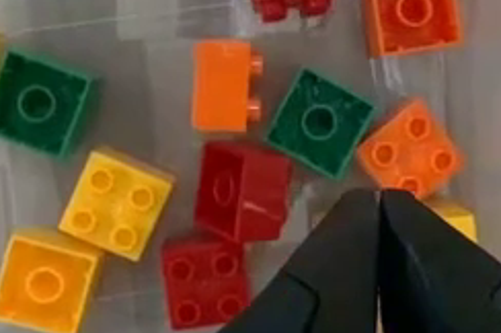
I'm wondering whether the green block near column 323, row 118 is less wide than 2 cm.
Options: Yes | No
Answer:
No
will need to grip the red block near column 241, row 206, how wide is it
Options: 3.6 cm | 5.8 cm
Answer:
3.6 cm
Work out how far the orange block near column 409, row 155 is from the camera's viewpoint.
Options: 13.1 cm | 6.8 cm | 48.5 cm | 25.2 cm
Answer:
25.2 cm
